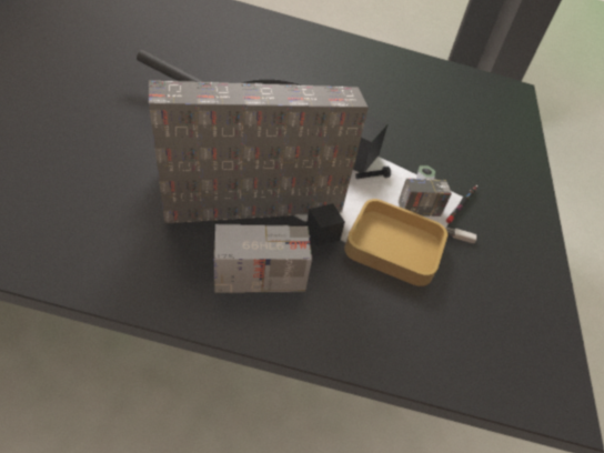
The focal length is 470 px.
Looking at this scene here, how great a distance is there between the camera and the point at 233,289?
2.172 ft

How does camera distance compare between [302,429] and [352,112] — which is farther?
[302,429]

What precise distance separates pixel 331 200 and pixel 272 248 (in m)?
0.18

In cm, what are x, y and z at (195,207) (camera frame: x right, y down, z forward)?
(-15.5, -2.9, 72.5)

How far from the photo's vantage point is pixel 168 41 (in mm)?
1120

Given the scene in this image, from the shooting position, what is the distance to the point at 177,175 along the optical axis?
2.215 feet

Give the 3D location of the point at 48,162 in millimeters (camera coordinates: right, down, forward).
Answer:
(-398, -101, 803)

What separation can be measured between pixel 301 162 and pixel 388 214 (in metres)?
0.19

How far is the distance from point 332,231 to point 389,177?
207 millimetres

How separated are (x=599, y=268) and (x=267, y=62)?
150.6 cm

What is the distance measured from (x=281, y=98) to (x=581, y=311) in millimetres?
1475

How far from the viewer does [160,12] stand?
1212 mm

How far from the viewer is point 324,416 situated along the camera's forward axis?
4.080ft

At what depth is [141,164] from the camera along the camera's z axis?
825 millimetres

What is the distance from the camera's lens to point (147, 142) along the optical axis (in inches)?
34.10

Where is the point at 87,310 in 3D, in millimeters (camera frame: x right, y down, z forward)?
(-267, 105, 628)

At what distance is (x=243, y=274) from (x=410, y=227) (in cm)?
30.9

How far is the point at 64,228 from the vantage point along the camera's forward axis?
2.346ft

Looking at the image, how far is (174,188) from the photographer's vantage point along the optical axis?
691 mm
